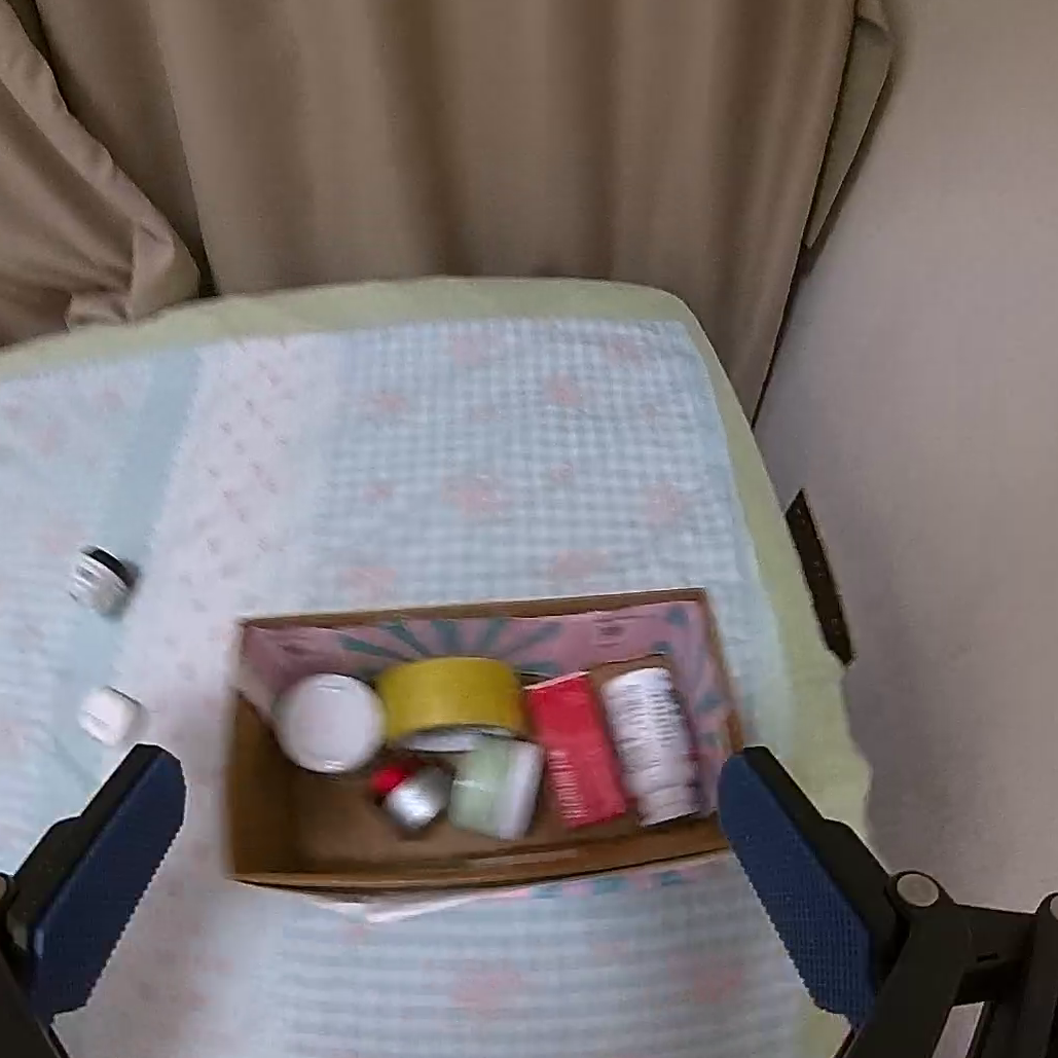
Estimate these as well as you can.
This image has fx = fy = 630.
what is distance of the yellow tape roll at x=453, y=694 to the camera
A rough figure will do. Roughly 38 cm
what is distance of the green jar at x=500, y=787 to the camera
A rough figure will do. Roughly 37 cm
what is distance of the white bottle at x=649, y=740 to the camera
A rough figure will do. Roughly 39 cm
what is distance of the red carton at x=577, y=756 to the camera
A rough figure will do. Roughly 40 cm
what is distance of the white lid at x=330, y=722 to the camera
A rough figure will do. Roughly 41 cm
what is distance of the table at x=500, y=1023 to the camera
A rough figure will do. Roughly 34 cm
